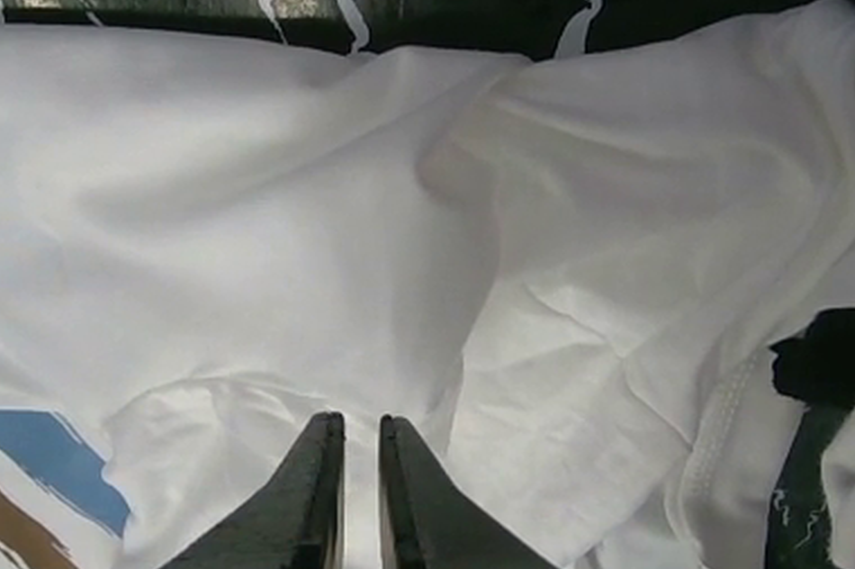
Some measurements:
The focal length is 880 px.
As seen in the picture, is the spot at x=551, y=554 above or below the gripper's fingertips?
below
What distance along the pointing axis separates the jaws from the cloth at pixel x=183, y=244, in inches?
approx. 2.3 in
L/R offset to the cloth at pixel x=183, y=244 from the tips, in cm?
left: 3.9 cm
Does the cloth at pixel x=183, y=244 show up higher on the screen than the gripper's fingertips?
yes
